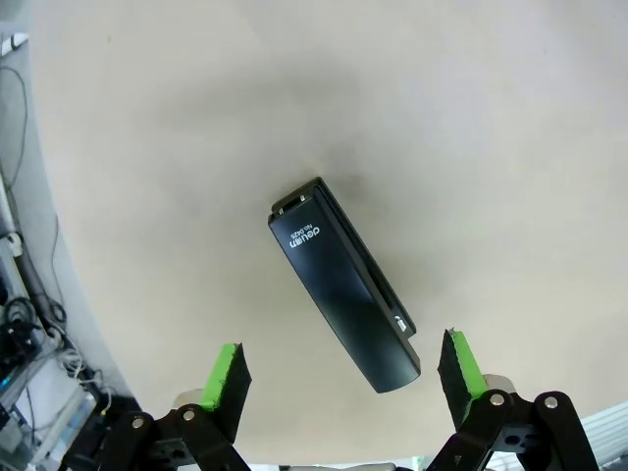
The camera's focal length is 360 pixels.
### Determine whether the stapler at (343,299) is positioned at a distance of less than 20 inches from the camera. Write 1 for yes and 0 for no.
1

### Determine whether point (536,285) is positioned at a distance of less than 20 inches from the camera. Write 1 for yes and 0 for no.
1

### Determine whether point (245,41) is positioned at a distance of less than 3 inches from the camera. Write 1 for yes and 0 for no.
0

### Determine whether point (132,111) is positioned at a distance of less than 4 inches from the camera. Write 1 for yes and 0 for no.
0

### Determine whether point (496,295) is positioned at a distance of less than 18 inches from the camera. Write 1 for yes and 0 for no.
1

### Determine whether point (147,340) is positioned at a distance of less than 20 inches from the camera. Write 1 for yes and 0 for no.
1

